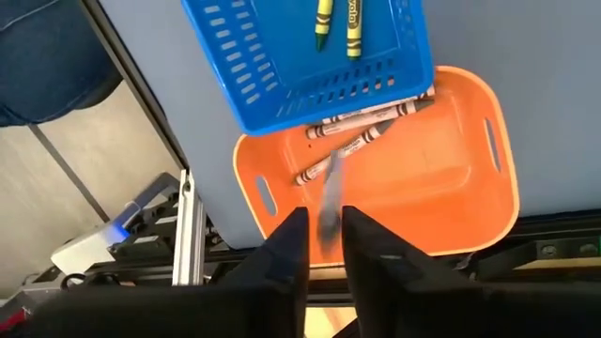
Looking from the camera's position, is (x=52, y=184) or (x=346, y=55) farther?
(x=52, y=184)

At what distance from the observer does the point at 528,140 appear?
7.63 inches

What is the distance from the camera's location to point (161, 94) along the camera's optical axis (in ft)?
0.87

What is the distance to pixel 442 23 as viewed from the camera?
0.18m

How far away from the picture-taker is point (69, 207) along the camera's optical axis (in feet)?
6.41

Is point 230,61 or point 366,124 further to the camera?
point 366,124

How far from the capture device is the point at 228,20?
184 millimetres

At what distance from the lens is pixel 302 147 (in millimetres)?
242

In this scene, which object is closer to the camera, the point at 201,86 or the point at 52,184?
the point at 201,86

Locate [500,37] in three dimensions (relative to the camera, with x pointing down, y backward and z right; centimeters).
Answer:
(-7.4, -17.2, 11.5)

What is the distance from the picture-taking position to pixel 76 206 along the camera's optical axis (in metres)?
1.92

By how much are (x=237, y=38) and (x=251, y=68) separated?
0.02 m

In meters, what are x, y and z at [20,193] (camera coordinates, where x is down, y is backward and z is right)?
(0.176, -2.062, -1.889)

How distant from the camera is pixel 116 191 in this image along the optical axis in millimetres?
1702

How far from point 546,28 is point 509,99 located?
0.131 ft

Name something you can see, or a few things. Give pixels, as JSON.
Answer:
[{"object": "blurred grey crayon", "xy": [328, 201]}]

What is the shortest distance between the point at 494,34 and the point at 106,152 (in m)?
1.79

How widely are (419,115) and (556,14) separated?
84 millimetres
